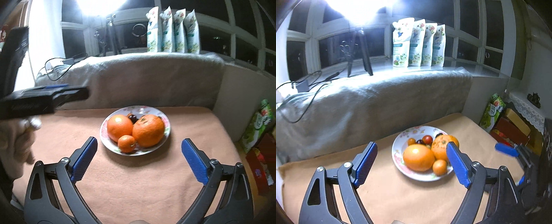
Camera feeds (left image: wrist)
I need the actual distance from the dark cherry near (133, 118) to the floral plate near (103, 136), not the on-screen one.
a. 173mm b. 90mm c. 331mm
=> b.
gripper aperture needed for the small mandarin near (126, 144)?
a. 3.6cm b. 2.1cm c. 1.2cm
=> a.
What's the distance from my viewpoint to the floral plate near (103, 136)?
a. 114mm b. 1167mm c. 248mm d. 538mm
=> c.
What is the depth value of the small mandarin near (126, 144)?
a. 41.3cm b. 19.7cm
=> b.
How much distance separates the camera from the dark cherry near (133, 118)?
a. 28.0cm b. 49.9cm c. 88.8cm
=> a.
